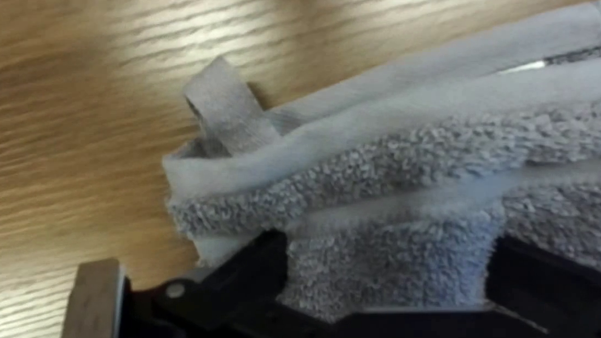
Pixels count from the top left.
How much distance lies between the towel at (396, 158) and the spot at (66, 237), point to point? Roughly is fine.
approx 143 millimeters
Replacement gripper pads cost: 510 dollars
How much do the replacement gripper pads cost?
The replacement gripper pads cost 510 dollars.
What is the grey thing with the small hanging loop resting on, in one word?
Wood
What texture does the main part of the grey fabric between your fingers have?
Fluffy, looped terry pile
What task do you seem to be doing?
I seem to be gripping or folding a grey towel.
